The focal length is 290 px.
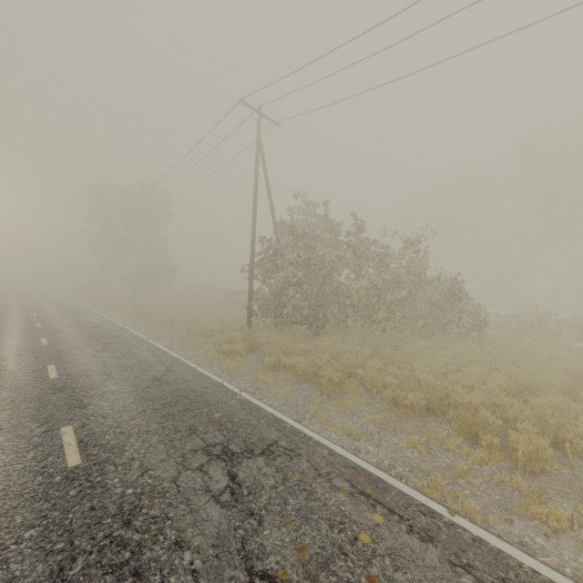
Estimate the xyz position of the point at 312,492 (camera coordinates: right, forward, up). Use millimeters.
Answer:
(305, 4156, -2864)

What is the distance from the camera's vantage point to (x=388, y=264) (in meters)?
15.0

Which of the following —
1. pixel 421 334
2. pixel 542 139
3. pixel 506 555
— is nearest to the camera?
pixel 506 555

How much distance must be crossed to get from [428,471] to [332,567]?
8.77 ft

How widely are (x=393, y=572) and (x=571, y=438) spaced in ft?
16.2

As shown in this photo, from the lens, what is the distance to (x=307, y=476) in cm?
448

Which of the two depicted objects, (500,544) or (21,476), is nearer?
(500,544)

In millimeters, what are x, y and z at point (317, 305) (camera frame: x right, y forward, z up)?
(1342, 15070, -730)

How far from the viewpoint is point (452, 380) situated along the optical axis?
8461mm

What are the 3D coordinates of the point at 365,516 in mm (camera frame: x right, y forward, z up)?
(961, 3771, -2905)

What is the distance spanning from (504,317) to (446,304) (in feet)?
13.9

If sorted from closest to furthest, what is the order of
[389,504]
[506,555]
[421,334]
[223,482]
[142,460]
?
1. [506,555]
2. [389,504]
3. [223,482]
4. [142,460]
5. [421,334]

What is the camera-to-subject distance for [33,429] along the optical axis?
5609 millimetres

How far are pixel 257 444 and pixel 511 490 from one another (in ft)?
13.6

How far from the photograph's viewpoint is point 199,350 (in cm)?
1244

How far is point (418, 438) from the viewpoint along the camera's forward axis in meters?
5.64

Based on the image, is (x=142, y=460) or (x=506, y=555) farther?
(x=142, y=460)

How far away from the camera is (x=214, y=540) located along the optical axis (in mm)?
3338

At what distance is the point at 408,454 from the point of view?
17.8 feet

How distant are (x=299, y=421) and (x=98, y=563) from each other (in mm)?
4089

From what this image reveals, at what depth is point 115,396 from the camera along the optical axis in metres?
7.12

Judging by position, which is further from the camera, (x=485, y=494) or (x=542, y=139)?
(x=542, y=139)
